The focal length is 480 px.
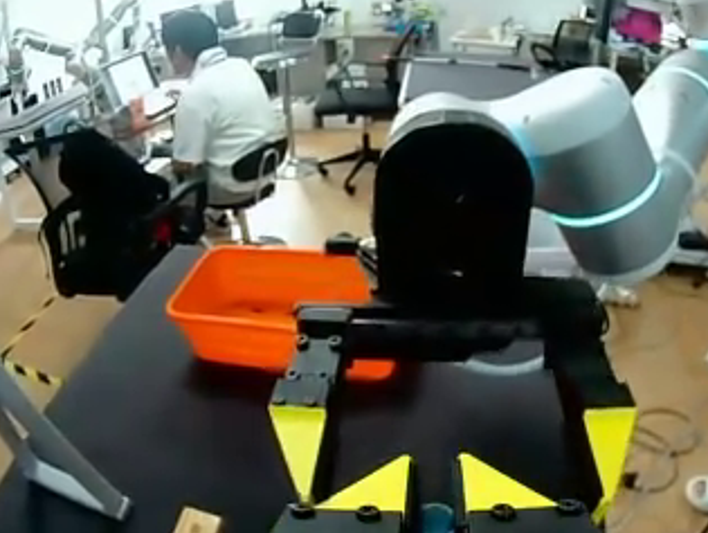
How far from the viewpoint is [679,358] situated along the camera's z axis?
58.00 inches

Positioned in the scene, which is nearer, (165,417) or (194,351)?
(165,417)

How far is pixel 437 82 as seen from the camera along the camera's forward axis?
1886 mm

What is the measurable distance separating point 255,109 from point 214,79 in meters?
0.208

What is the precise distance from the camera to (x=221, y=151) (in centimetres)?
179.2

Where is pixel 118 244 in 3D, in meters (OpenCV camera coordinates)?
(-0.705, -0.070, 1.296)

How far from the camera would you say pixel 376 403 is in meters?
0.532

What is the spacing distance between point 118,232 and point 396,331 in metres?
1.311

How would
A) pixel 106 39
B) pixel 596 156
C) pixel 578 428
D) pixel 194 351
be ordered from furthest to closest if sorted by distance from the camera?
pixel 106 39 > pixel 194 351 > pixel 596 156 > pixel 578 428

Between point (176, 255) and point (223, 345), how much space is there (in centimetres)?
32.6

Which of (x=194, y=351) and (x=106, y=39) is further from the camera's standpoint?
(x=106, y=39)

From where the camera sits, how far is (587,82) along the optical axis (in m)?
0.287

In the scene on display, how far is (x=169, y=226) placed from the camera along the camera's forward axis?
4.482 feet

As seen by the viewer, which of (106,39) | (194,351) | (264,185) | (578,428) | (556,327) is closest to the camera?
(578,428)

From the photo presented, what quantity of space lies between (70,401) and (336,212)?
208.8 centimetres

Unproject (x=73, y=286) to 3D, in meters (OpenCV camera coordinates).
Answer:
(-0.916, 0.056, 1.353)

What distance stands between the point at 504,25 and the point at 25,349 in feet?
12.320

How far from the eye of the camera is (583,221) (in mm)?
319

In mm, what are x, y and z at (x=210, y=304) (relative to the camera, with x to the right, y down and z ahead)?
(-205, 52, 655)

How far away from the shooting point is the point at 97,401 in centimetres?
55.1

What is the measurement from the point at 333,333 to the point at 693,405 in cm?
164.8

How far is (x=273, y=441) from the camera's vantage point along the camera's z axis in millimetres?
498

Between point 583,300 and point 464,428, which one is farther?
point 464,428
